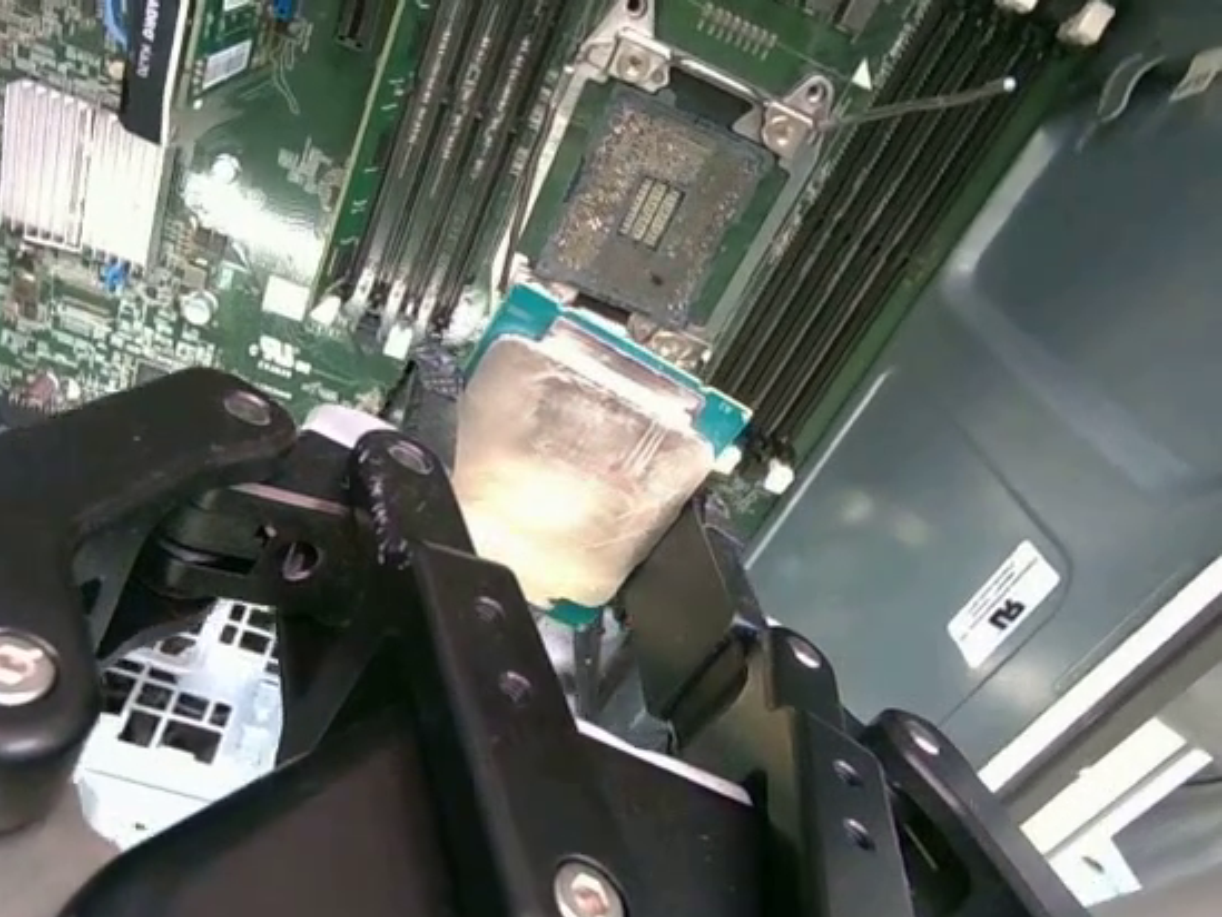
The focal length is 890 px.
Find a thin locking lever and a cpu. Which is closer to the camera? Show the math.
Thin locking lever: pixel (933, 101), depth ≈ 24.1 cm
Cpu: pixel (577, 457), depth ≈ 14.2 cm
Comparison: 14.2 < 24.1
Closer: cpu
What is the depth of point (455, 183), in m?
0.258
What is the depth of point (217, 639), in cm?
34.5
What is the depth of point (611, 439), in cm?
14.0
